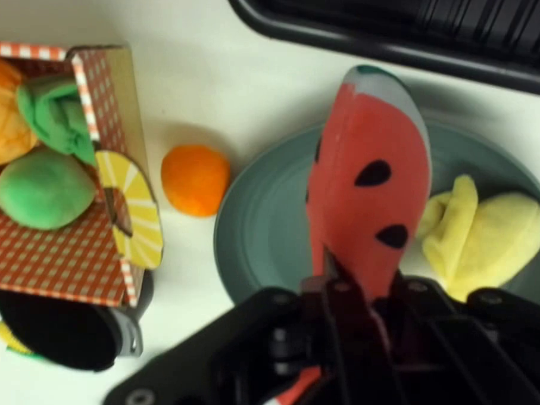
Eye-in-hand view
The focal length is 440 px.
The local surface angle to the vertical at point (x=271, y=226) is 76°.
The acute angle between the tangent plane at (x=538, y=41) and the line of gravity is 84°.
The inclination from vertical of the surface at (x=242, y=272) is 47°.
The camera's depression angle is 56°.
